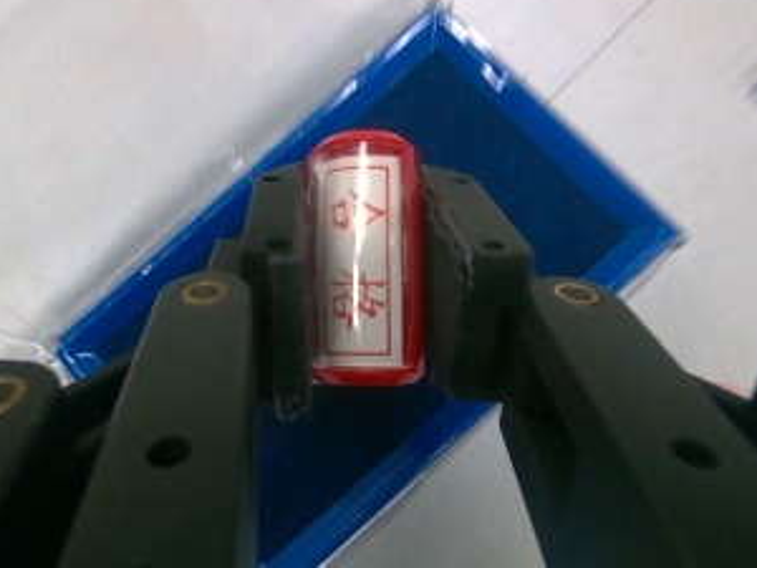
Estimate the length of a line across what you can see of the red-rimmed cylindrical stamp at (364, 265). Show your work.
Real size ≈ 4.8 cm
Edge pixels: (362, 132), (367, 384)
Size in pixels = sqrt((367 - 362)^2 + (384 - 132)^2) = 252 px
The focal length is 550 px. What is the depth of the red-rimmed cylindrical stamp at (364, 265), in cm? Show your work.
Distance from the camera = focal length * real size / size in pixels = 550 * 4.8 / 252 = 10.5 cm
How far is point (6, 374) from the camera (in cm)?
6.6
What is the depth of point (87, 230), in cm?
15.8
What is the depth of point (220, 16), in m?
0.16
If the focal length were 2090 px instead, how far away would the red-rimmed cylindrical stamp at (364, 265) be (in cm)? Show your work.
Distance from the camera = focal length * real size / size in pixels = 2090 * 4.8 / 252 = 39.8 cm
